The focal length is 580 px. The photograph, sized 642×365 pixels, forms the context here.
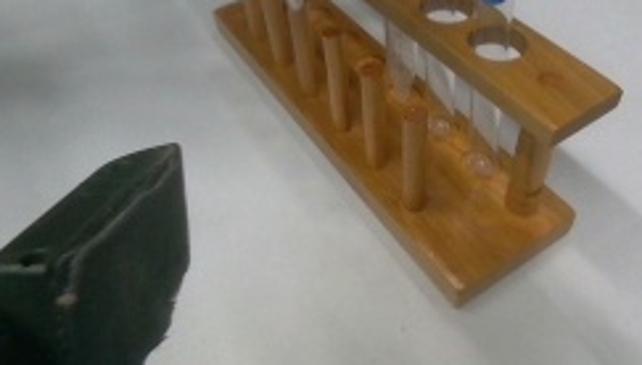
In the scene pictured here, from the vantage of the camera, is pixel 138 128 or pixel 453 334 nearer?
pixel 453 334

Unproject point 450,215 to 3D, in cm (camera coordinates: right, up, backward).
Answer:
(5.7, -1.4, -24.9)

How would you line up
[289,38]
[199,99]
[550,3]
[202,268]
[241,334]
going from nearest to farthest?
1. [241,334]
2. [202,268]
3. [289,38]
4. [199,99]
5. [550,3]

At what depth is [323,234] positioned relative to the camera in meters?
0.27

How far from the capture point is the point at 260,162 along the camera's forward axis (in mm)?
299

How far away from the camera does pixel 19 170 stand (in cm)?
31.1

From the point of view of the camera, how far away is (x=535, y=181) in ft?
0.75

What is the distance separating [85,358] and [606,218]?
0.25m

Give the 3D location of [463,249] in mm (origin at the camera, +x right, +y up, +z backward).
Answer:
(60, -28, -238)

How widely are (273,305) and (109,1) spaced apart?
27.5 cm

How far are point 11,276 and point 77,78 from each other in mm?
325

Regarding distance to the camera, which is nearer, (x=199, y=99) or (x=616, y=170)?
(x=616, y=170)

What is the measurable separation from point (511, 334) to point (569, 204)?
0.209 feet

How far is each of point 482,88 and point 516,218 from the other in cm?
6.9

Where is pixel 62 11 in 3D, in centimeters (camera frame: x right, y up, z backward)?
(-18.0, 11.9, -40.6)

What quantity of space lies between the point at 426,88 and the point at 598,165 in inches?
3.71

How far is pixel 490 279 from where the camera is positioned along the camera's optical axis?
233 millimetres

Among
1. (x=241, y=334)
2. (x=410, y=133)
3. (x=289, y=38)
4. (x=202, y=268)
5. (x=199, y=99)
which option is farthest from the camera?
(x=199, y=99)

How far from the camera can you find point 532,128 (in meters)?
0.19

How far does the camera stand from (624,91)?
309mm

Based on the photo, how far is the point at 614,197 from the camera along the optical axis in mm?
265

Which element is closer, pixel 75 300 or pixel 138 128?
pixel 75 300

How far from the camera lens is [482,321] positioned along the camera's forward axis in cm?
23.3
